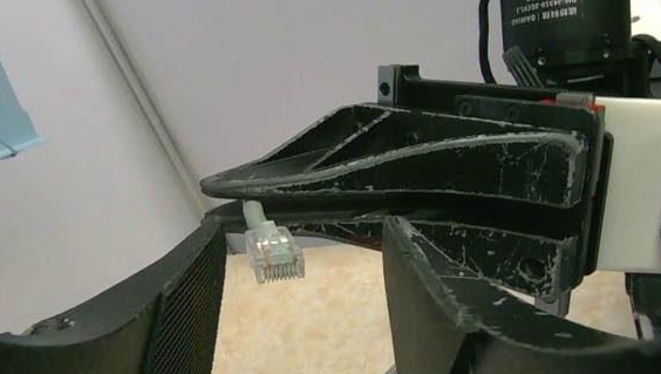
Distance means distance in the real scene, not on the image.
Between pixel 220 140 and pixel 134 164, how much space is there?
0.17 metres

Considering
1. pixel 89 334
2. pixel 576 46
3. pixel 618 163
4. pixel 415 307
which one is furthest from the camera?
pixel 576 46

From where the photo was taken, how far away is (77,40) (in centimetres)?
84.1

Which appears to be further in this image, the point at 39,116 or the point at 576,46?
the point at 39,116

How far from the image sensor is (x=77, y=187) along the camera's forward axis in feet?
2.64

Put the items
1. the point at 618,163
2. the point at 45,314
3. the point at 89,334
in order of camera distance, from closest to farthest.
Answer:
the point at 89,334 < the point at 618,163 < the point at 45,314

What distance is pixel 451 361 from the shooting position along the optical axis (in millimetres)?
85

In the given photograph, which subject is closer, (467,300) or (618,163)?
(467,300)

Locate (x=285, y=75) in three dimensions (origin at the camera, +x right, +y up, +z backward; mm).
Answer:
(-76, 185, -828)

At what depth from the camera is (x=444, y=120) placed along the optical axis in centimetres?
18.4

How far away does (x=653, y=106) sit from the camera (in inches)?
6.12

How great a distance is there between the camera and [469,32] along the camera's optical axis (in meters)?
0.70

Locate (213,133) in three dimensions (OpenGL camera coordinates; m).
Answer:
(-0.220, 0.102, -0.939)

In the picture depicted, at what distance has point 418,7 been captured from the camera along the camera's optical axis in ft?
2.31

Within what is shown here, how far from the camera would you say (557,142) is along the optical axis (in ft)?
0.49

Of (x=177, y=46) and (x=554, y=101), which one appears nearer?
(x=554, y=101)

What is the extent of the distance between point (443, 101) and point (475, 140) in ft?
0.15

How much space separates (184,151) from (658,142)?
0.92 metres

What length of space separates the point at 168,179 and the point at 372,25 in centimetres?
50.8

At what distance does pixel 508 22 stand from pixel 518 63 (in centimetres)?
2.1

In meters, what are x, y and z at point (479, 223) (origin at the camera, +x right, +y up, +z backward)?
(0.048, -0.012, -0.168)

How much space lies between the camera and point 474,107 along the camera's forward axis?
0.599 feet

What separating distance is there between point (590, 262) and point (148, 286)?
0.14m
